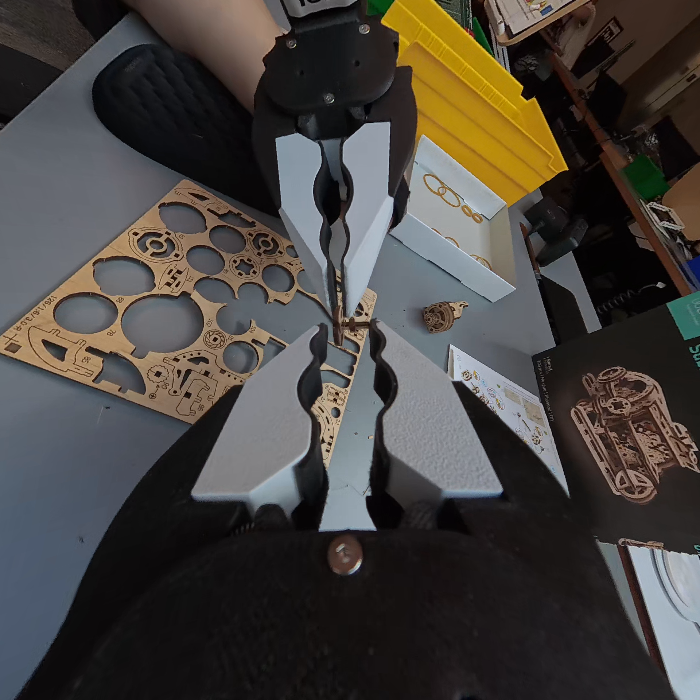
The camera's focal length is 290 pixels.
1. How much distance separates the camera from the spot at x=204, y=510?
6.1 cm
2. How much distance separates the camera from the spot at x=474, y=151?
41.6 cm
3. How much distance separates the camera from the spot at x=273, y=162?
16.0 cm
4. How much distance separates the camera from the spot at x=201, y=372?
17.4 cm
